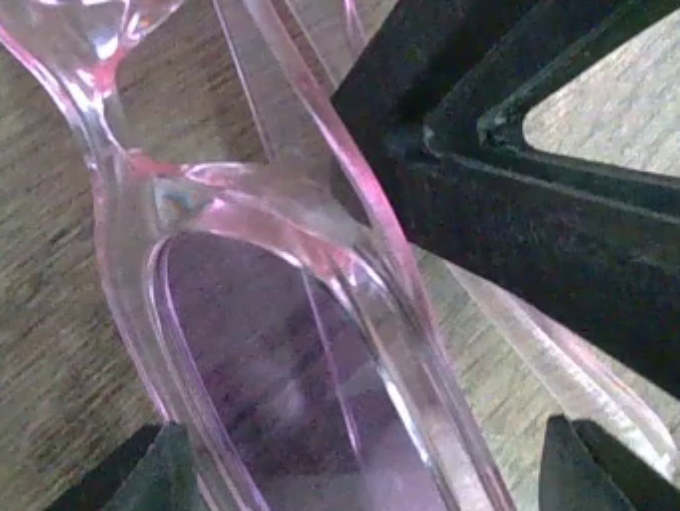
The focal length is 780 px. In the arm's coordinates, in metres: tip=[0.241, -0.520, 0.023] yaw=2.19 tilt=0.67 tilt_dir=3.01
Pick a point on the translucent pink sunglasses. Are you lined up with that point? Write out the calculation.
Translucent pink sunglasses: at (298, 394)
Spot straight below the gripper: (320, 433)
Error right in the picture ≈ -0.003 m
Error up in the picture ≈ 0.006 m
Picture right, in the arm's axes = (cos(yaw), sin(yaw)) = (cos(2.19), sin(2.19)) = (-0.580, 0.814)
Picture up, in the arm's axes = (-sin(yaw), cos(yaw)) = (-0.814, -0.580)
Move = error right · picture right + error up · picture up = -0.003 · (-0.580, 0.814) + 0.006 · (-0.814, -0.580) = (-0.003, -0.006) m
New position = tip + move = (0.241, -0.520) + (-0.003, -0.006) = (0.238, -0.526) m
Length of the move = √((-0.003)² + (-0.006)²) = 0.007 m
Lined up (within 0.02 m)? 0.007 < 0.02, so yes
